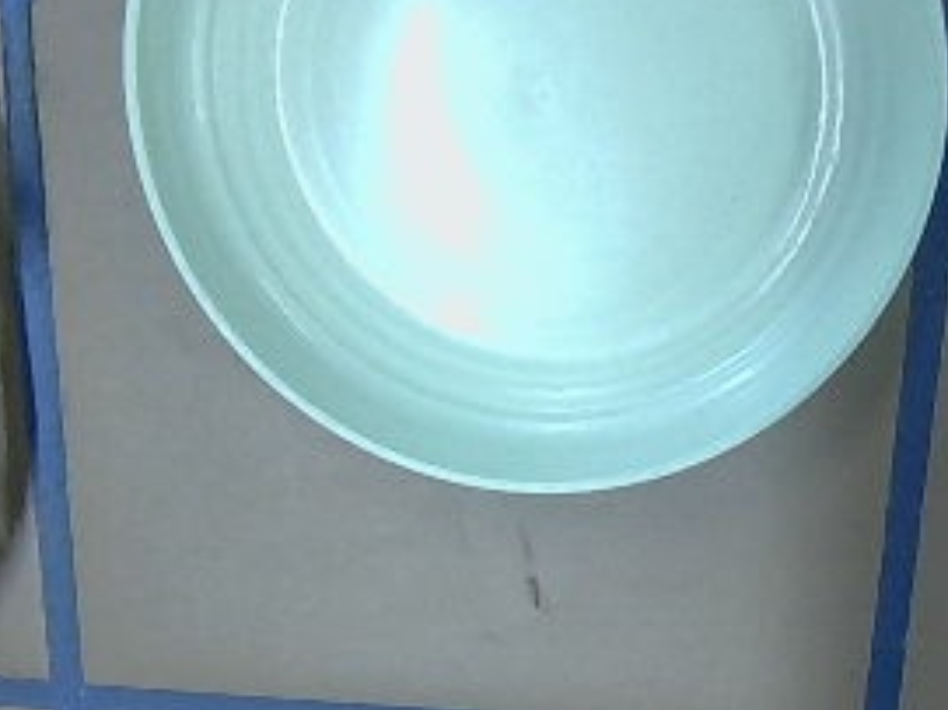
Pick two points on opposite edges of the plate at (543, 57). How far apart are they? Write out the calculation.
True size ≈ 19.5 cm
Edge pixels: (127, 71), (946, 71)
Size in pixels = 946 - 127 = 819 px
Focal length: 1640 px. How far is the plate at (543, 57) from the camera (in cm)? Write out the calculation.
Distance = focal length * true size / size in pixels = 1640 * 19.5 / 819 = 39.0 cm
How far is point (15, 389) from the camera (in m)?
0.45
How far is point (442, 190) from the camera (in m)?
0.41
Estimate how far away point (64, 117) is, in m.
0.42
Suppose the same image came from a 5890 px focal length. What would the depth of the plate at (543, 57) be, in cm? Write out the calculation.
Distance = focal length * true size / size in pixels = 5890 * 19.5 / 819 = 140.2 cm
